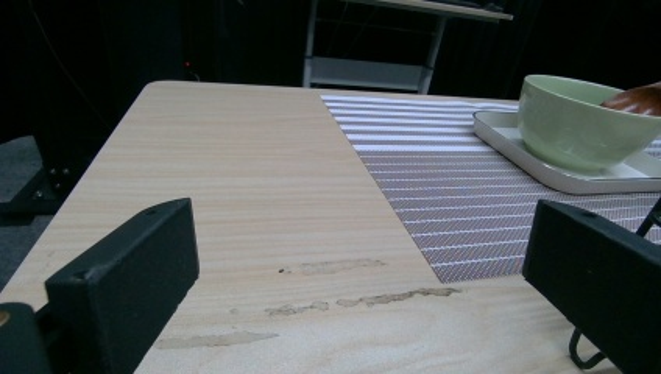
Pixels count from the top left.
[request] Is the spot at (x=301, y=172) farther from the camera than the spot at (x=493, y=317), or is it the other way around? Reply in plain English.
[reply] The spot at (x=301, y=172) is more distant.
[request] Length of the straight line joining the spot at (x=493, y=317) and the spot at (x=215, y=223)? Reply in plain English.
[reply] 15.7 cm
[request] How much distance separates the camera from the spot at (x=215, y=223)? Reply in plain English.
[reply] The camera is 19.9 cm from the spot at (x=215, y=223).
